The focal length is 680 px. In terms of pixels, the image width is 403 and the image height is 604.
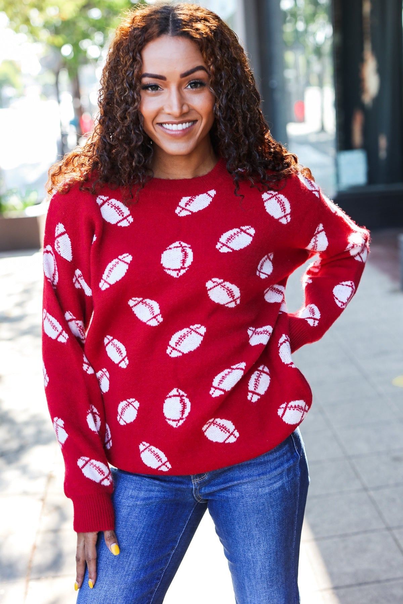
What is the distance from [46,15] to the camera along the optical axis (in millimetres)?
12328

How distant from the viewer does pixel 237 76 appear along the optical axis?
187cm

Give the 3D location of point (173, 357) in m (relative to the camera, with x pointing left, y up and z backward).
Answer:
(0.07, -0.14, -1.73)

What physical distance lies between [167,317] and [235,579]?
0.72 m

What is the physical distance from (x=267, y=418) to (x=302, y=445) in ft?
0.51

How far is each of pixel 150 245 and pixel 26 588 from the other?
1926 mm

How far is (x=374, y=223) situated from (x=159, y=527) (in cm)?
886

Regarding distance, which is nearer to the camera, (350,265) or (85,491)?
(85,491)

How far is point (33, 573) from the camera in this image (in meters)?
3.04

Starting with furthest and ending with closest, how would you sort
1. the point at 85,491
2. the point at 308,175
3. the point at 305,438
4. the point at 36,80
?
1. the point at 36,80
2. the point at 305,438
3. the point at 308,175
4. the point at 85,491

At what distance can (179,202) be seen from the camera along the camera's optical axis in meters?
1.80

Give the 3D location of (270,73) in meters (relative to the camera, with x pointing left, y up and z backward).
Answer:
(-1.22, 4.05, -12.12)

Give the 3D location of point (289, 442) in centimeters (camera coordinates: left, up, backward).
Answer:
(-24, -38, -183)

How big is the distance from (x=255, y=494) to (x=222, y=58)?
3.73ft

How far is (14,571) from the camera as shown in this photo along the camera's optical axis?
307 cm

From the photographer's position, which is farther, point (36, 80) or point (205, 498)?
point (36, 80)

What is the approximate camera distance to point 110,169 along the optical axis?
72.6 inches

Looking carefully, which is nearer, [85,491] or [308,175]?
[85,491]

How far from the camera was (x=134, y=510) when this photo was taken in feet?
5.67

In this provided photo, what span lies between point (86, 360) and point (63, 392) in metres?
0.10

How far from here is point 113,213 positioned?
70.6 inches

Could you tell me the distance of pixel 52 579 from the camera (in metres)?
3.00

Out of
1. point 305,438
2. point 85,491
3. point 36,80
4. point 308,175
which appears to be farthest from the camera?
point 36,80
